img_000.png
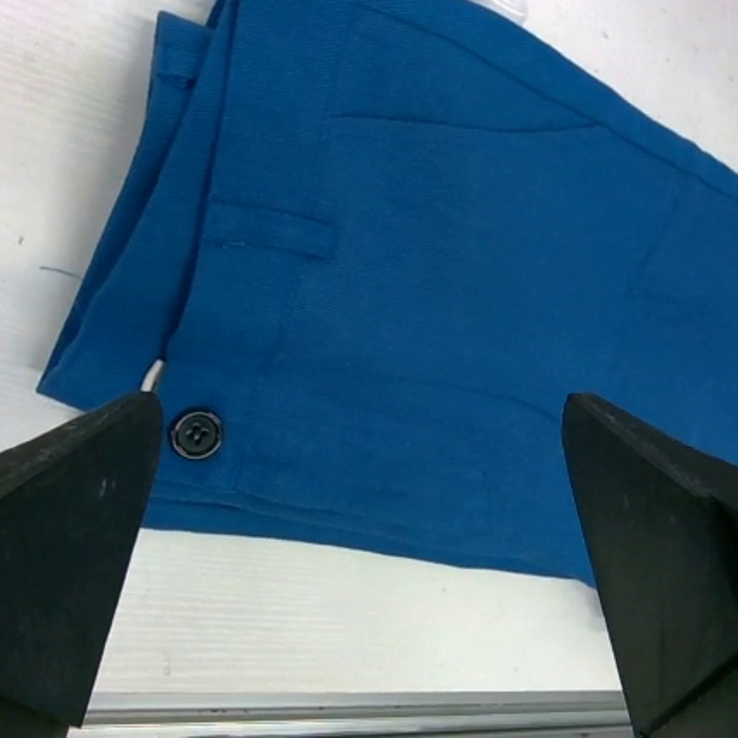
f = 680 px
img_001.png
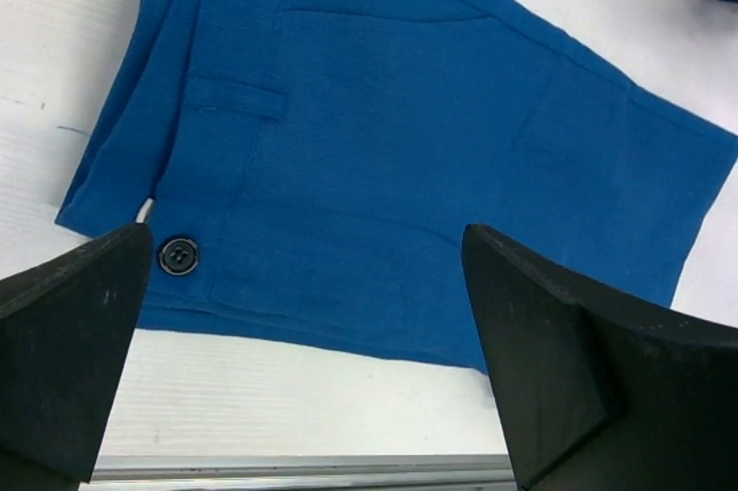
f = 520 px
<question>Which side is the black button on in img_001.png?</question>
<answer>Left.</answer>
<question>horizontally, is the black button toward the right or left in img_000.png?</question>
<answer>Left.</answer>
